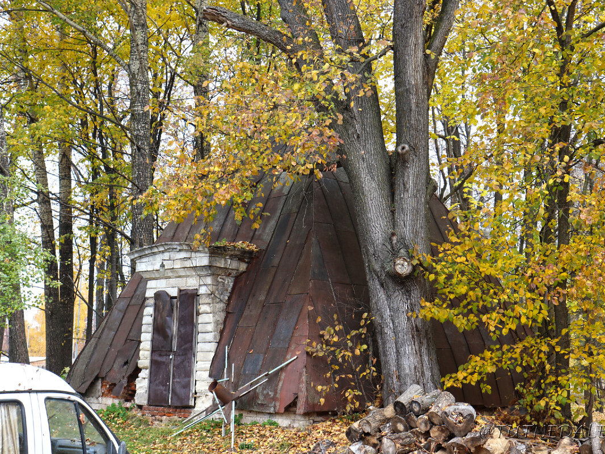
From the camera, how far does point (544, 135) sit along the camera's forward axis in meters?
8.31

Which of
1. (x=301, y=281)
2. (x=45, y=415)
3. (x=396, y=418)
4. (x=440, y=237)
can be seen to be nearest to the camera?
(x=45, y=415)

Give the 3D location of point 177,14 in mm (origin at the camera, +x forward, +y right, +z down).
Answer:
(17765, -3851, -6560)

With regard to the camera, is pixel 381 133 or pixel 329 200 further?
pixel 329 200

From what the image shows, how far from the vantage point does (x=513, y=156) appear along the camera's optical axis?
7929 mm

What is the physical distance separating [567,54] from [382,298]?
14.8 feet

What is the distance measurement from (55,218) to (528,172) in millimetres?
14700

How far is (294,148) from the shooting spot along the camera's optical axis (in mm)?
8551

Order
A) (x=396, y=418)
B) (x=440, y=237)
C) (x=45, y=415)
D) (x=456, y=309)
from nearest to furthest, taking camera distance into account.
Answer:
(x=45, y=415), (x=396, y=418), (x=456, y=309), (x=440, y=237)

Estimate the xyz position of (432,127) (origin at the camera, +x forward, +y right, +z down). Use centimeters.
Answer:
(1842, 421, -320)

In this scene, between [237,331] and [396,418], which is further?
[237,331]

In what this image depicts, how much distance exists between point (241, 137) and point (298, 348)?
11.3ft

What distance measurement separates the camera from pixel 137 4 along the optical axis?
13.2 meters

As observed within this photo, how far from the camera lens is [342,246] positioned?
1009 centimetres

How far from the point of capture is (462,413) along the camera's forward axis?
19.1ft

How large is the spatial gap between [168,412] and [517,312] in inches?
242

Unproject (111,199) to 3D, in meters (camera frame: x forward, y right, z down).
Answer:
(20.38, -6.76, -0.97)

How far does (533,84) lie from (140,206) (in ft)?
29.9

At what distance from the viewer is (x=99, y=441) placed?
16.0ft

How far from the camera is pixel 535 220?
815 centimetres

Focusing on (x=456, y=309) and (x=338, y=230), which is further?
(x=338, y=230)

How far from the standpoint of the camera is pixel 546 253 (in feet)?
26.5

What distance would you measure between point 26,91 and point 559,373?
16.1 m
